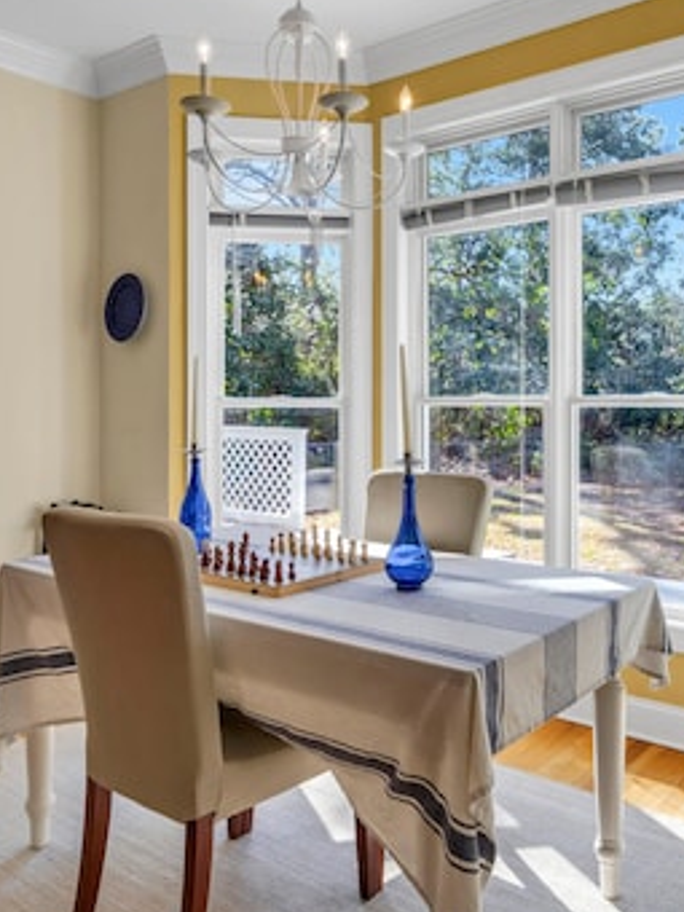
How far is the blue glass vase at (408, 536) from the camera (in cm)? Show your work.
Edge pixels: (408, 452), (408, 592)
Physical span ≈ 31.5 cm
Span in pixels = 592 - 452 = 140 px
Focal length ≈ 840 px
Distance = focal length × physical span / span in pixels = 840 × 31.5 / 140 = 189.0 cm
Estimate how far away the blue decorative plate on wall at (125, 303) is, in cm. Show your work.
Edge pixels: (127, 272), (123, 343)
Physical span ≈ 31.6 cm
Span in pixels = √((127 - 123)² + (343 - 272)²) = 71 px
Distance = focal length × physical span / span in pixels = 840 × 31.6 / 71 = 373.9 cm
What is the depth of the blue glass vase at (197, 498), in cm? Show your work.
Edge pixels: (198, 447), (198, 550)
Physical span ≈ 27.8 cm
Span in pixels = 550 - 447 = 103 px
Distance = focal length × physical span / span in pixels = 840 × 27.8 / 103 = 226.7 cm
